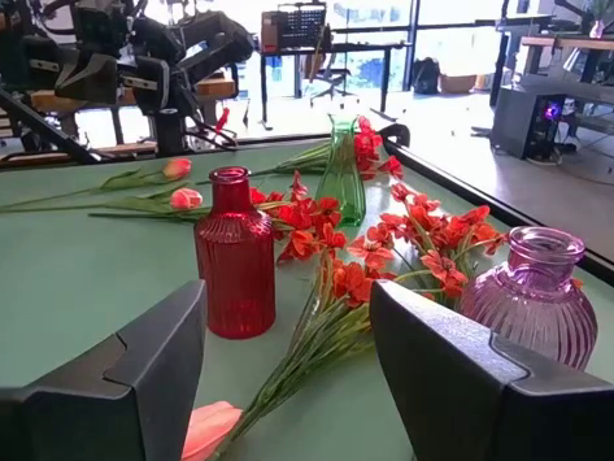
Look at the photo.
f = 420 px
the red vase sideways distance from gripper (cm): left 2.9
